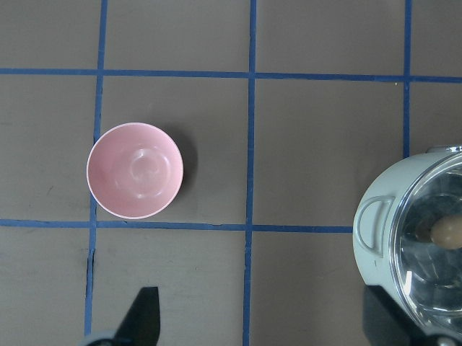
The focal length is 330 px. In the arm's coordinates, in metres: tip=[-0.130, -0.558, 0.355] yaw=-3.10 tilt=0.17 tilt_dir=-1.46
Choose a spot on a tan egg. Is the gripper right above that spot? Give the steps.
Tan egg: at (446, 230)
Spot straight below the gripper: (244, 227)
Error right in the image ≈ 0.265 m
Error up in the image ≈ 0.000 m
Image right, in the arm's axes = (cos(yaw), sin(yaw)) = (cos(-3.10), sin(-3.10)) = (-0.999, -0.042)
Image up, in the arm's axes = (-sin(yaw), cos(yaw)) = (0.042, -0.999)
Move = error right × image right + error up × image up = 0.265 × (-0.999, -0.042) + 0.000 × (0.042, -0.999) = (-0.265, -0.011) m
New position = tip + move = (-0.130, -0.558) + (-0.265, -0.011) = (-0.395, -0.569) m
Length of the move = √((-0.265)² + (-0.011)²) = 0.265 m
Lined up (within 0.02 m)? 0.265 ≥ 0.02, so no
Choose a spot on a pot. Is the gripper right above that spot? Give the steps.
Pot: at (392, 227)
Spot straight below the gripper: (244, 227)
Error right in the image ≈ 0.168 m
Error up in the image ≈ 0.010 m
Image right, in the arm's axes = (cos(yaw), sin(yaw)) = (cos(-3.10), sin(-3.10)) = (-0.999, -0.042)
Image up, in the arm's axes = (-sin(yaw), cos(yaw)) = (0.042, -0.999)
Move = error right × image right + error up × image up = 0.168 × (-0.999, -0.042) + 0.010 × (0.042, -0.999) = (-0.167, -0.017) m
New position = tip + move = (-0.130, -0.558) + (-0.167, -0.017) = (-0.297, -0.575) m
Length of the move = √((-0.167)² + (-0.017)²) = 0.168 m
Lined up (within 0.02 m)? 0.168 ≥ 0.02, so no
